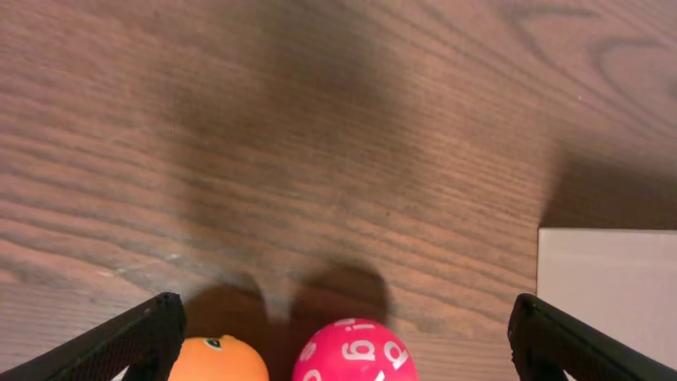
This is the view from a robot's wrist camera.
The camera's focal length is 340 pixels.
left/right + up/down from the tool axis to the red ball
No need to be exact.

The offset is 1 cm to the right and 7 cm down.

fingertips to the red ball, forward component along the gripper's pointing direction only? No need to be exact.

Around 4 cm forward.

